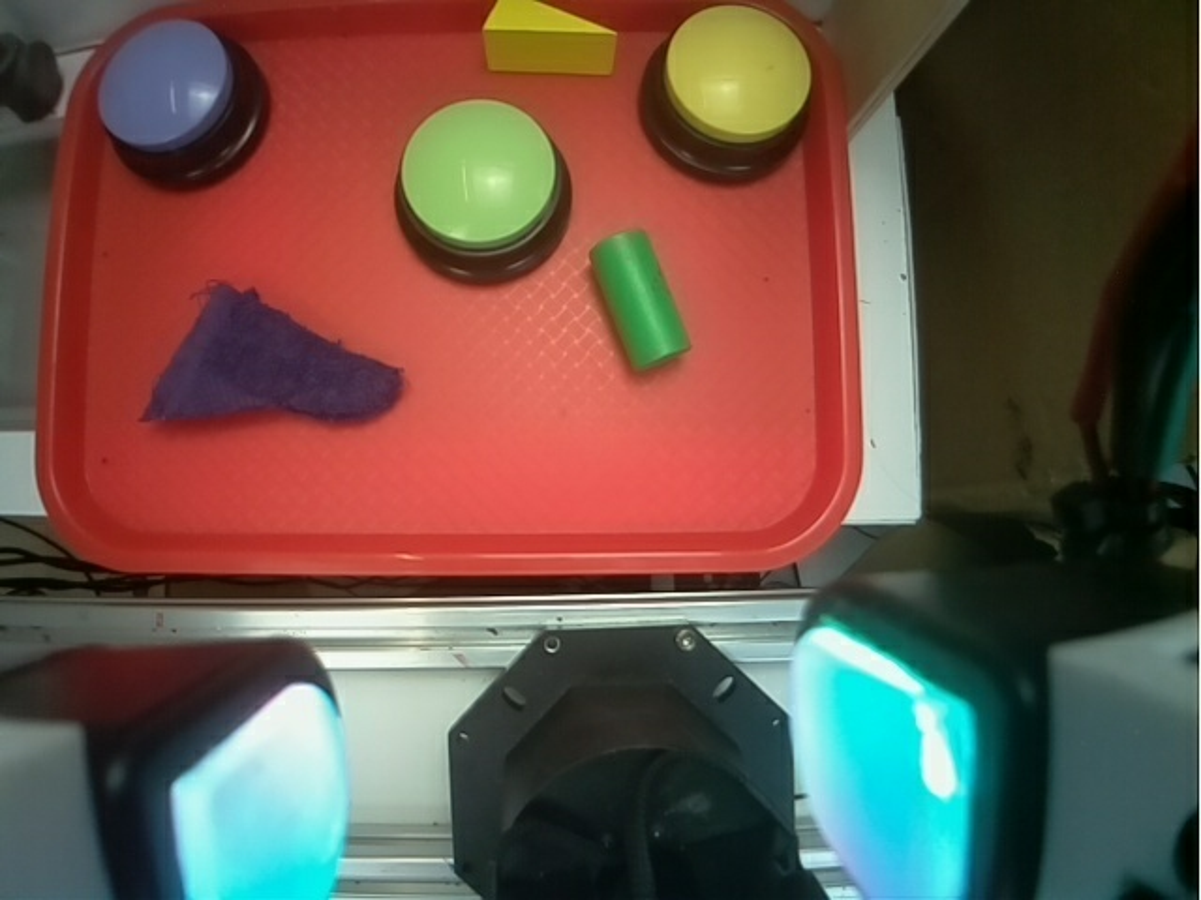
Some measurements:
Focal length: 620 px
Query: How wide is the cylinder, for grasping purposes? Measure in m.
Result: 0.029
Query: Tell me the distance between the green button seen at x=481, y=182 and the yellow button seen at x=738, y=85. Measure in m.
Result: 0.129
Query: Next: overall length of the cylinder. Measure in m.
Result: 0.062
